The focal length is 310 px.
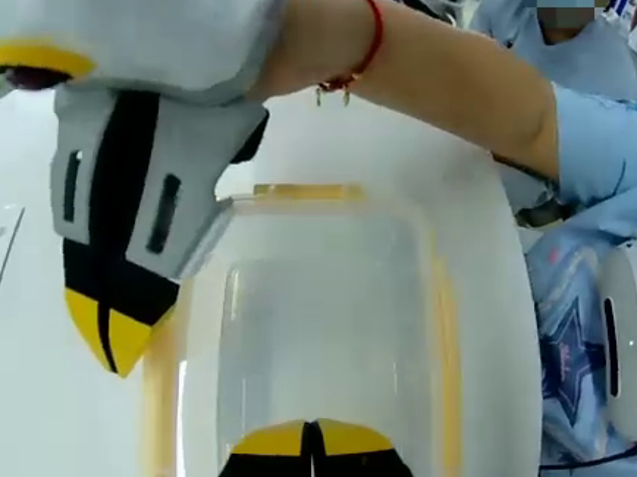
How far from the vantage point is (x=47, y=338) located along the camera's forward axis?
19.4 cm

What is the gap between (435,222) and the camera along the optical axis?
0.829 feet

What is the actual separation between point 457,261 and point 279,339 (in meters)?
0.153

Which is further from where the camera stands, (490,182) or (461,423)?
(490,182)

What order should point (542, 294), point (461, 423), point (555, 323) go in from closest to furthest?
1. point (461, 423)
2. point (555, 323)
3. point (542, 294)

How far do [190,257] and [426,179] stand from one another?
238 mm

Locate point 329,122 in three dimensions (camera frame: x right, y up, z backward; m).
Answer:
(0.012, 0.121, -0.307)

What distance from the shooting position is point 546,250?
11.32 inches

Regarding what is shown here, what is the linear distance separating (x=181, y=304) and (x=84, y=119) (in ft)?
0.556

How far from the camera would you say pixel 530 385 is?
18.6 centimetres

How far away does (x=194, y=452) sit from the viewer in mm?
164

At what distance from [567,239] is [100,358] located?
411mm

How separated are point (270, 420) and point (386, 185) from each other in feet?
0.695

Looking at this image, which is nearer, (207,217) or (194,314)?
(207,217)

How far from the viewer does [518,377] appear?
0.189m

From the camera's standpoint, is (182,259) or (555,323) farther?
(555,323)

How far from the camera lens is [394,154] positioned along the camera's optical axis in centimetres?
28.8

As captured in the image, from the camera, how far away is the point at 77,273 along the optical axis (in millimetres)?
94

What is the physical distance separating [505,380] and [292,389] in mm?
164

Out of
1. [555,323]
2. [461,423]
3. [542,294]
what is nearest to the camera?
[461,423]

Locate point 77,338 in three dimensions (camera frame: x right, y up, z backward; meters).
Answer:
(-0.210, -0.080, -0.197)

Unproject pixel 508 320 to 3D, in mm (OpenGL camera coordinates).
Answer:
(156, -62, -212)

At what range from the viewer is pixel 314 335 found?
207 mm
